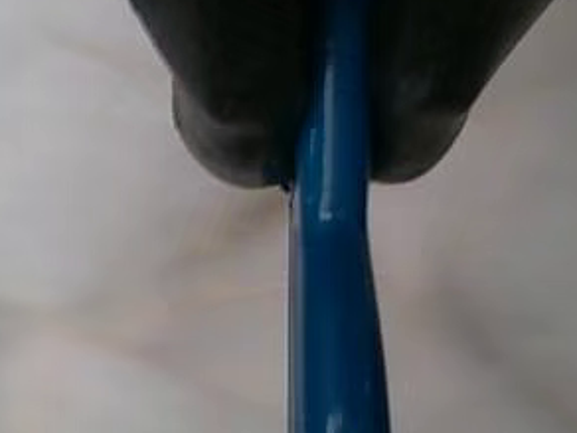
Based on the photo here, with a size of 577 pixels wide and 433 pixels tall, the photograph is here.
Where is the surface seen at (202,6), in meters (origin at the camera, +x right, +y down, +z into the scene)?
(-0.007, -0.017, 0.064)

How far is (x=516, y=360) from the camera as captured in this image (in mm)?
696

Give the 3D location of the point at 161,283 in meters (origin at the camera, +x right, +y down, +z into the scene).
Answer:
(-0.110, 0.058, 0.679)

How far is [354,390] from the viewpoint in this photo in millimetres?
72

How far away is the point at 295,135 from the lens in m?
0.075

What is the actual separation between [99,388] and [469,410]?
0.332 metres

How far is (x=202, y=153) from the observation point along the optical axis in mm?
92

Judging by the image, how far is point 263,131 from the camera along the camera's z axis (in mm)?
75

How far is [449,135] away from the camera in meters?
0.084

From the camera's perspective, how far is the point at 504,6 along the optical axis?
0.066 meters

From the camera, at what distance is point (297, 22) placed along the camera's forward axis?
0.065m

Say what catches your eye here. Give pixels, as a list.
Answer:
- blue hanger (338, 422)
